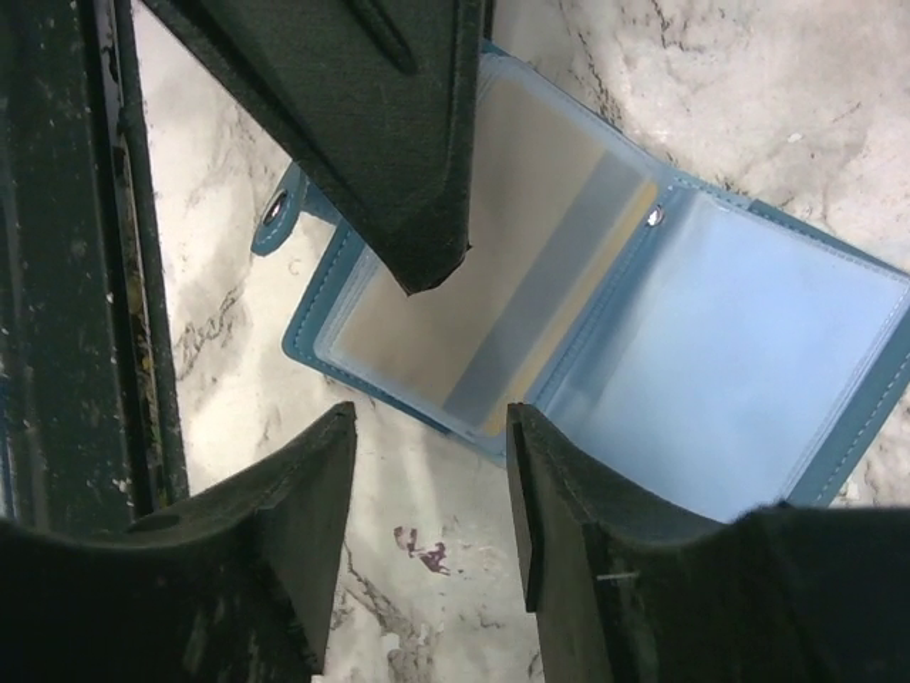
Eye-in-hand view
The left-right offset of the card holder at pixel (713, 345) with respect to the end effector is 3.0 inches right.
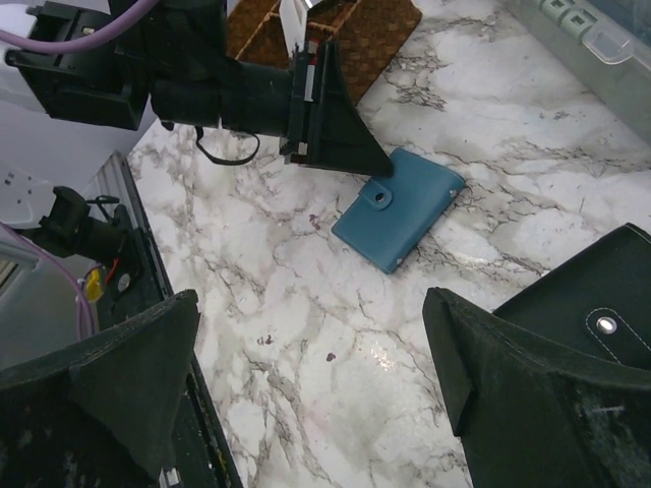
The left-right offset of the card holder at pixel (394, 210) with respect to the end effector is 2.5 inches right.
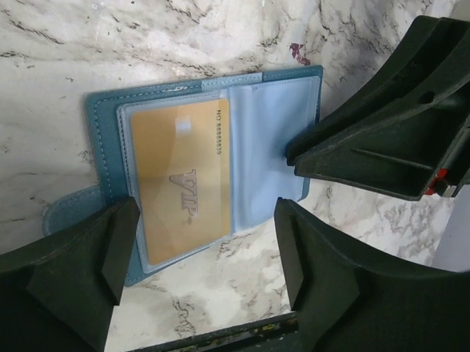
The left-right offset of the tan credit card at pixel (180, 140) with respect to the end effector is 0.5 inches left.
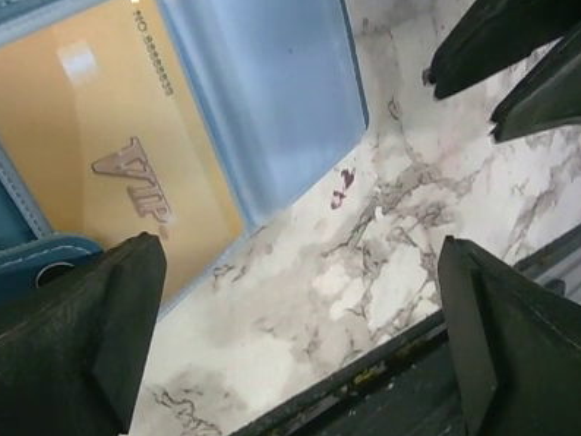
The left-right offset of the tan credit card with respect to the end effector is 2.1 inches left.
